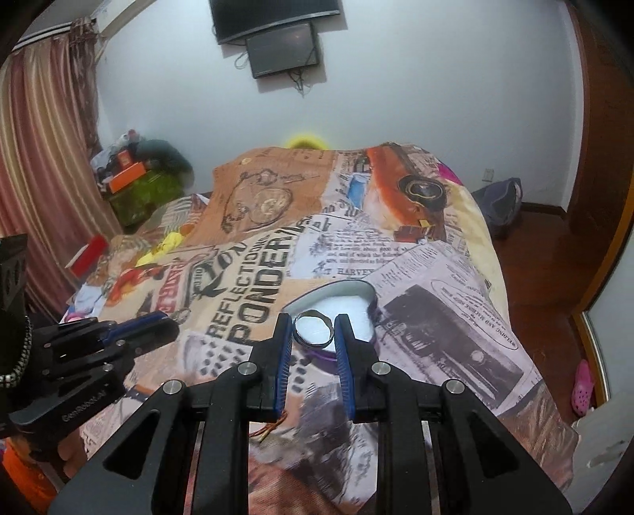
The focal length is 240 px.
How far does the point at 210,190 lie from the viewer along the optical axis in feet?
5.67

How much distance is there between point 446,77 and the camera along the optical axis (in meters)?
0.91

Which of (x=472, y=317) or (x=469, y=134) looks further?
(x=469, y=134)

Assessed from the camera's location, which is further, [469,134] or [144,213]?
[144,213]

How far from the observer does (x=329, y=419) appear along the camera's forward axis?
0.561ft

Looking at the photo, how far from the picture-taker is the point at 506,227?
104.1cm

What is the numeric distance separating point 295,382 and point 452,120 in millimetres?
1558

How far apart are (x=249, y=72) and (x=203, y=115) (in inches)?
17.33

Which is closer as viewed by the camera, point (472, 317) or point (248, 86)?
point (472, 317)

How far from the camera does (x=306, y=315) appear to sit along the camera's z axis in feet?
0.80

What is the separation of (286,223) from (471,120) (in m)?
1.37

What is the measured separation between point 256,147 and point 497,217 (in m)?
1.52

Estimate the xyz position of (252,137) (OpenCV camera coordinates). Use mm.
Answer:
(-365, -812, 1411)

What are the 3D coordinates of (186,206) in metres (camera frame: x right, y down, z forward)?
(-0.592, -0.272, 1.066)

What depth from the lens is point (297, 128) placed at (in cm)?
133.7

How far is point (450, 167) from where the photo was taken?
1.29 meters

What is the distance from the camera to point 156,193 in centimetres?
141.9

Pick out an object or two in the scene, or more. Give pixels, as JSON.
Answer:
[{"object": "plain silver band ring", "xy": [312, 327]}, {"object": "thin orange cord", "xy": [269, 429]}]
